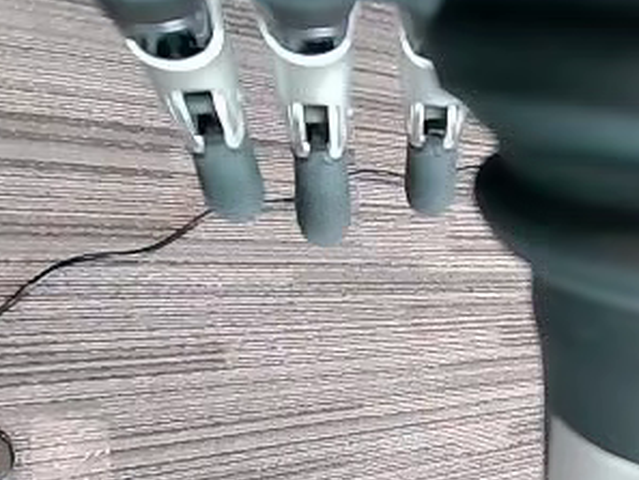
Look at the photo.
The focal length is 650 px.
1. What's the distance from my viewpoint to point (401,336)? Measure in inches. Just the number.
26.5
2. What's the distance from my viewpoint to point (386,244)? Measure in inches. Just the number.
26.9
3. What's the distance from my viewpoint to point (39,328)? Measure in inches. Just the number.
22.3
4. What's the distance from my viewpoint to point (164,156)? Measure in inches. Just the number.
24.8
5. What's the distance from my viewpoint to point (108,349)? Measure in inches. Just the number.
22.9
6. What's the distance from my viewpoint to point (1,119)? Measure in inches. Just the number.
23.3
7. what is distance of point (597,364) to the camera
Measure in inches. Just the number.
2.4
